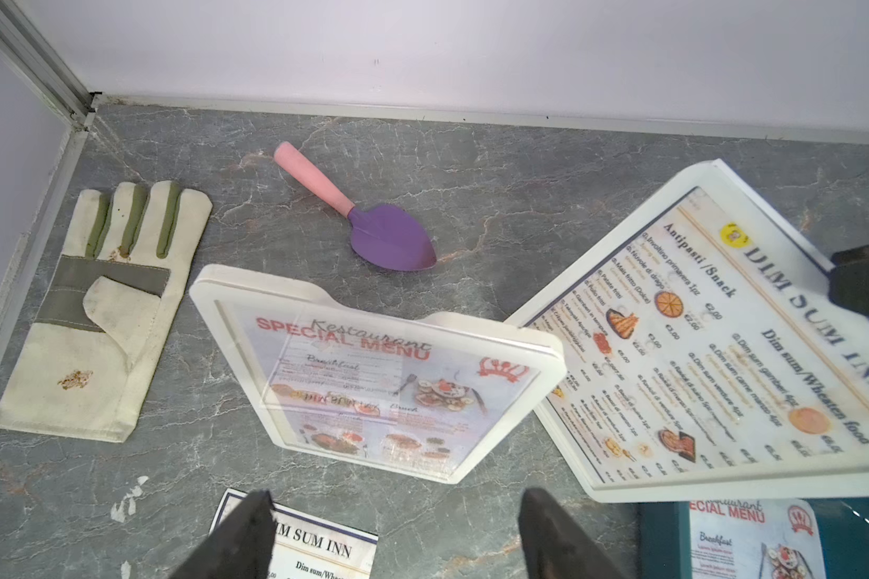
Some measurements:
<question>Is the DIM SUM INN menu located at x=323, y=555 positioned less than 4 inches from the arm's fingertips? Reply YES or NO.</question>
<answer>NO</answer>
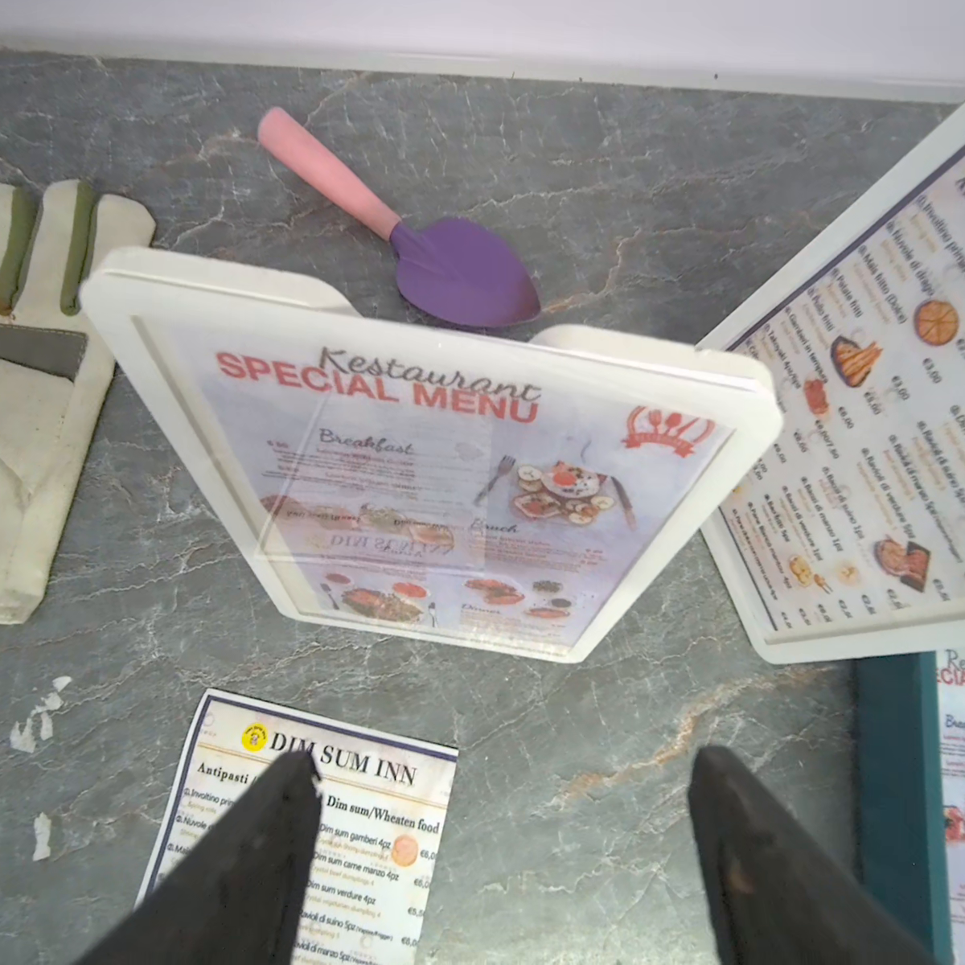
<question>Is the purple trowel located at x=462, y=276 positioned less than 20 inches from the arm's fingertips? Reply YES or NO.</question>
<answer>YES</answer>
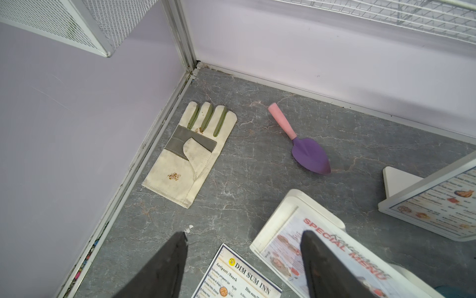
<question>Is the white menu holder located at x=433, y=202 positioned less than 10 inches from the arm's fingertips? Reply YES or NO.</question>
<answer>NO</answer>
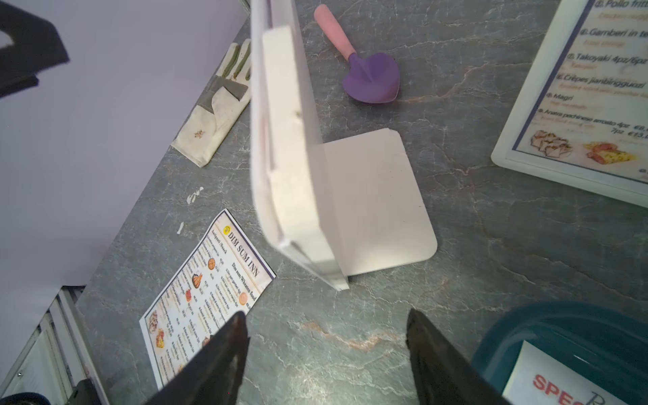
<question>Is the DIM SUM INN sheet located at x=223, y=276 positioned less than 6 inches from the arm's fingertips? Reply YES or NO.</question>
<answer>NO</answer>
